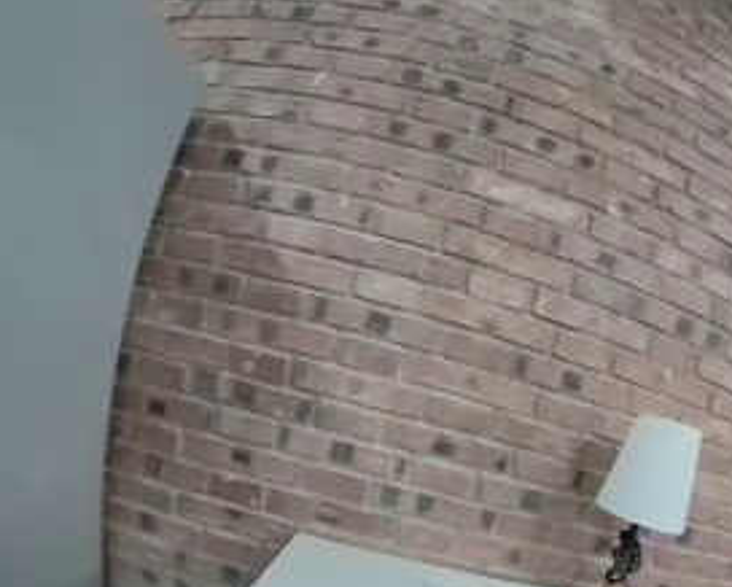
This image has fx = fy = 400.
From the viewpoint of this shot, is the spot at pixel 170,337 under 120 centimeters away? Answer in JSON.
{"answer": true}
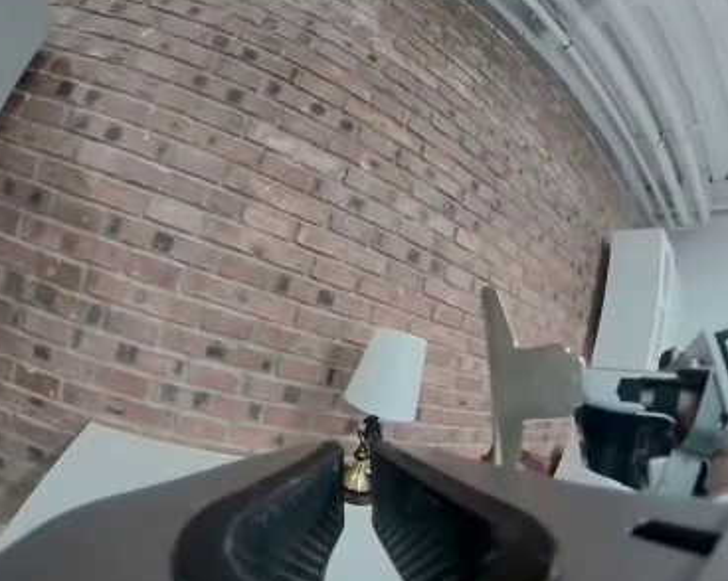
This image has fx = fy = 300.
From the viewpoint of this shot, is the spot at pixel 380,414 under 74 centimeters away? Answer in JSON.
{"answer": true}
